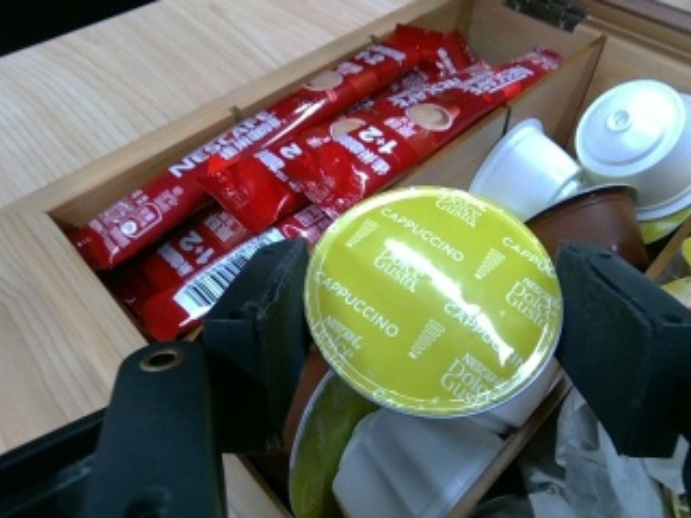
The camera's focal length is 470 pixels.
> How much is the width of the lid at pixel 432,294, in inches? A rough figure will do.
roughly 2 inches
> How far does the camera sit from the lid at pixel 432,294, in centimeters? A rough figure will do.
roughly 8 centimeters
